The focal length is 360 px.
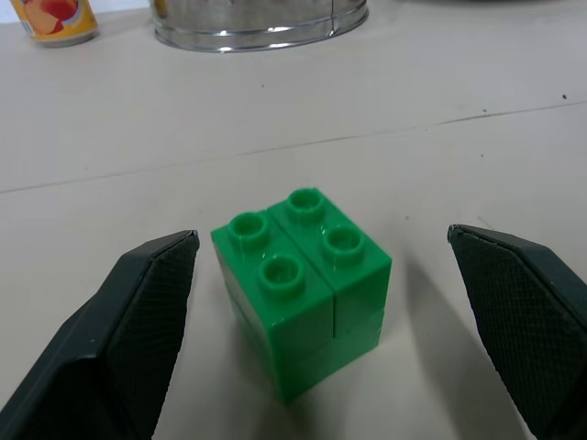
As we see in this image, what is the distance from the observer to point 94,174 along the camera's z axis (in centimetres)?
16.8

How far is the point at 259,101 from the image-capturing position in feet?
0.72

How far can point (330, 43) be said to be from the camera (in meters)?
0.29

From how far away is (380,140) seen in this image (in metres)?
0.17

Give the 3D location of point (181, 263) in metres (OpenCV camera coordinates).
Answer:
(-0.029, 0.011, 0.091)

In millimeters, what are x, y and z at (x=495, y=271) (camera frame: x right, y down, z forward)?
(44, 12, 79)

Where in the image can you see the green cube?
(302,288)

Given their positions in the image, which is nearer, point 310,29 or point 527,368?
point 527,368

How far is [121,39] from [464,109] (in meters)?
0.32

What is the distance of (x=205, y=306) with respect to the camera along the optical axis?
110mm

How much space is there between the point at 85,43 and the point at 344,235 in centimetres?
36.6

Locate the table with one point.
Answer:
(459, 165)

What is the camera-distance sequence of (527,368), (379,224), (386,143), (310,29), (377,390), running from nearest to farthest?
(527,368)
(377,390)
(379,224)
(386,143)
(310,29)

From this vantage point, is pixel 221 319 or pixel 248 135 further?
pixel 248 135

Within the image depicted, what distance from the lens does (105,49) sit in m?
0.32

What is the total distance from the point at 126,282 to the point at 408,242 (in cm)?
9.2

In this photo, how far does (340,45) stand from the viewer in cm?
28.3

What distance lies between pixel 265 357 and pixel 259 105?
0.531ft

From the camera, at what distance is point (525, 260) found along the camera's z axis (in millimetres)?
70
